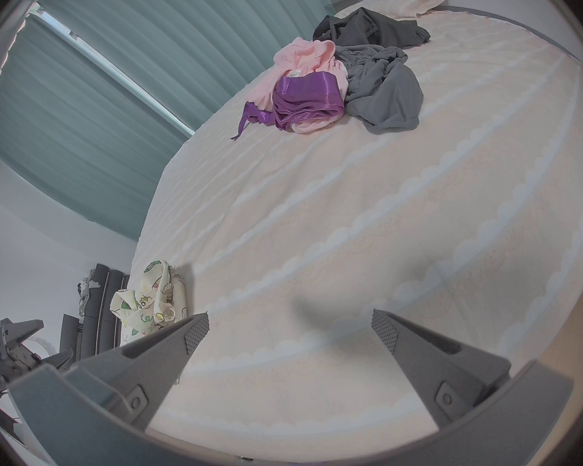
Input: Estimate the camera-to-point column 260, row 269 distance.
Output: 20.6 cm.
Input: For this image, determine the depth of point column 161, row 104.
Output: 98.4 cm.
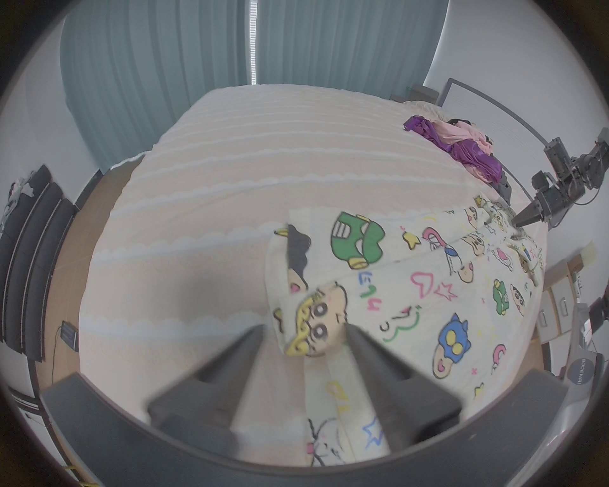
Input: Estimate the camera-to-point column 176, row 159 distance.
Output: 22.0 cm.
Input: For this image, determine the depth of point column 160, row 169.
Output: 20.3 cm.
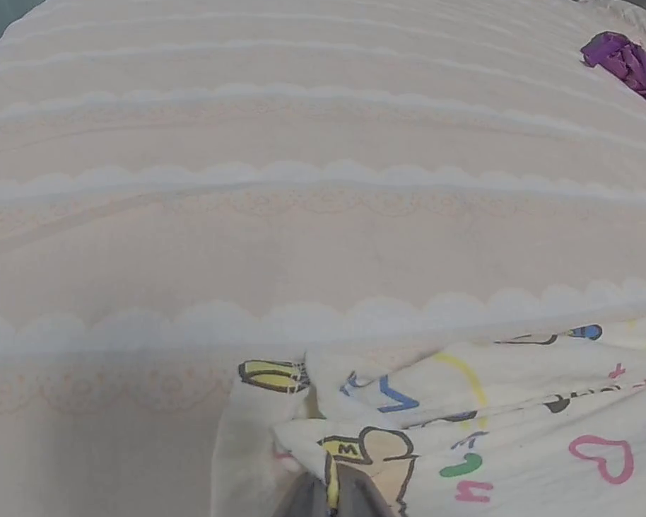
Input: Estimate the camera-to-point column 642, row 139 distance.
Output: 29.4 cm.
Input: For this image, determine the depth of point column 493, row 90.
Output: 26.9 cm.
